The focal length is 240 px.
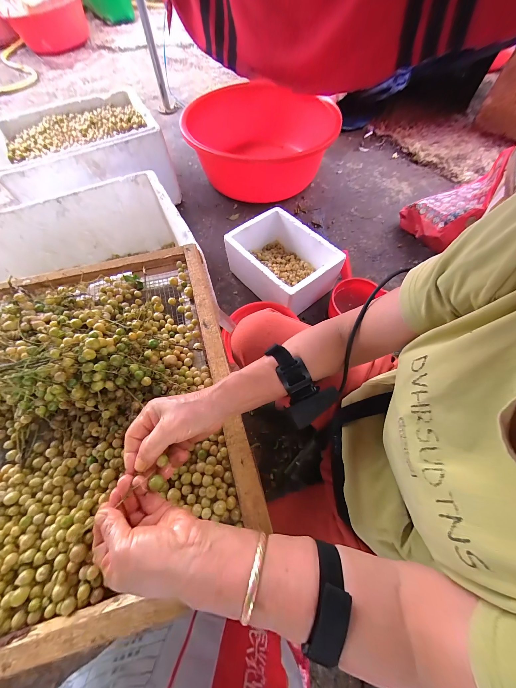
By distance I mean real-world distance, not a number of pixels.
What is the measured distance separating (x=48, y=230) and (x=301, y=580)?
1099 mm

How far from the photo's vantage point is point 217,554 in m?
0.21

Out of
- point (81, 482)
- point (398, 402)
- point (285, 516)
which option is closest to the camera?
point (398, 402)

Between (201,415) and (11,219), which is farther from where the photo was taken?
(11,219)

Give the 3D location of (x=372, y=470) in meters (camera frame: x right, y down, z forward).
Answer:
(0.151, 0.166, 0.314)

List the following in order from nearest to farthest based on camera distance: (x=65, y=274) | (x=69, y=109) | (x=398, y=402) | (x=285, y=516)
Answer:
(x=398, y=402)
(x=285, y=516)
(x=65, y=274)
(x=69, y=109)

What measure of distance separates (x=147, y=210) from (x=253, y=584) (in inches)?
41.38

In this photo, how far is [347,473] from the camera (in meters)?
0.33

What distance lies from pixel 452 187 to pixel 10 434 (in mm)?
1935

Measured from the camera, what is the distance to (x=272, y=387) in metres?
0.30

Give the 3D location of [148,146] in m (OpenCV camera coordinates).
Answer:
(-0.446, -0.801, 0.965)

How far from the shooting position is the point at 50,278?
0.52 m

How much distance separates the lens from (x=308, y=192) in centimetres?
125.5

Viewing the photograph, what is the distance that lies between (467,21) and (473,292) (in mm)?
1464

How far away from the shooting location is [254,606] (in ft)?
0.62

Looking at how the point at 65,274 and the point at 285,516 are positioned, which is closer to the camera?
the point at 285,516

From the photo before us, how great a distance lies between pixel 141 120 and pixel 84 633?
1519mm

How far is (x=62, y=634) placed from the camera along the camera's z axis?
0.821 ft

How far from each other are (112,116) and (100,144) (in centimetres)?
29.5

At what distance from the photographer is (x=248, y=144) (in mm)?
1540

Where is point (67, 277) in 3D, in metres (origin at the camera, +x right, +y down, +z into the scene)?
(-0.410, -0.143, 0.512)

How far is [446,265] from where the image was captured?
0.697ft

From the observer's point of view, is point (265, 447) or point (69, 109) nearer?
point (265, 447)
